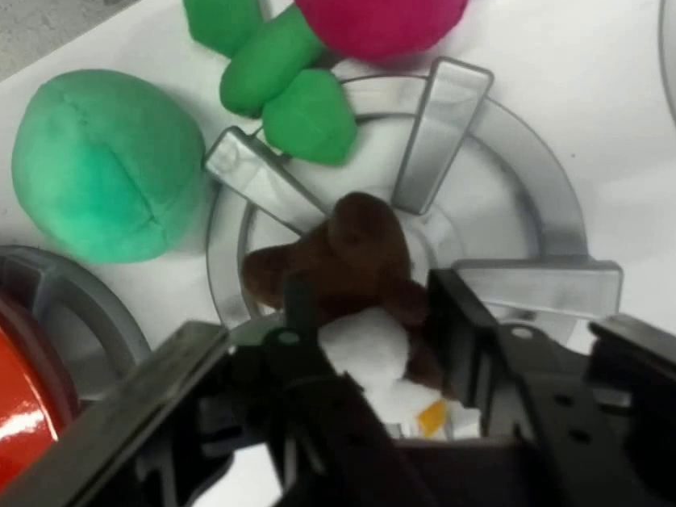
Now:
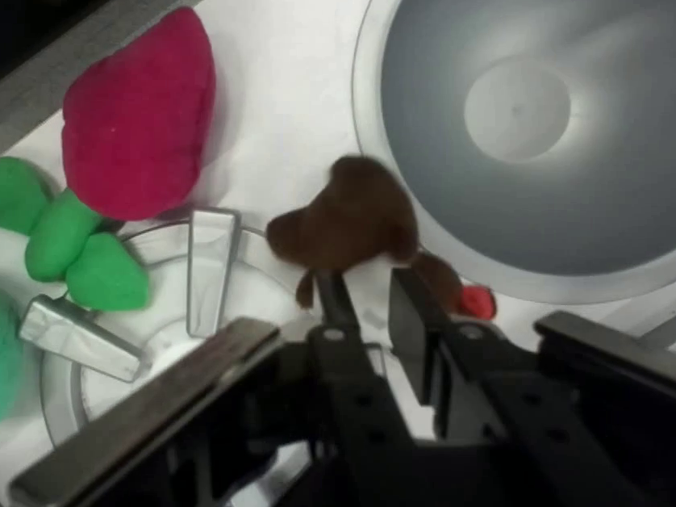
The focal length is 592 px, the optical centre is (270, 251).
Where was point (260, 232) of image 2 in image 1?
[504, 105]
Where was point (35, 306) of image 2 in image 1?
[228, 137]
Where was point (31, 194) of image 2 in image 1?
[241, 8]
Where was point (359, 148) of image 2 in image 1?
[659, 22]
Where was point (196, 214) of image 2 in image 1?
[443, 66]
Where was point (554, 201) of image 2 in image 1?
out of view
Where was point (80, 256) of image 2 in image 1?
[285, 91]
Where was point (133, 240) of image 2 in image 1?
[348, 85]
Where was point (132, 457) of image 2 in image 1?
on the gripper
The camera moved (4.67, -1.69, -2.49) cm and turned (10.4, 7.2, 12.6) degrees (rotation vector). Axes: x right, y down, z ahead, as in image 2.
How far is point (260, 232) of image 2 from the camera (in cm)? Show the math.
Same point in image 1: (504, 105)
Lens distortion: small
With the camera's turn undone = (504, 105) rotated by (-10.4, -7.2, -12.6) degrees = (393, 182)
Disparity in x = 393 − 260 = 133 px
Pixels from centre = 393 − 270 = 123 px
Depth = (focal length × move right − pixels from centre × move ahead) / disparity = (592 × 4.67 − 123 × (-2.49)) / 133 = (2764.64 − (-306.27)) / 133 = 3070.91 / 133 = 23.1 cm
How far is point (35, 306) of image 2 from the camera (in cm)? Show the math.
Same point in image 1: (228, 137)
Lens distortion: small
With the camera's turn undone = (228, 137) rotated by (-10.4, -7.2, -12.6) degrees = (142, 264)
Disparity in x = 142 − 35 = 107 px
Pixels from centre = 142 − 270 = -128 px
Depth = (focal length × move right − pixels from centre × move ahead) / disparity = (592 × 4.67 − (-128) × (-2.49)) / 107 = (2764.64 − 318.72) / 107 = 2445.92 / 107 = 22.9 cm
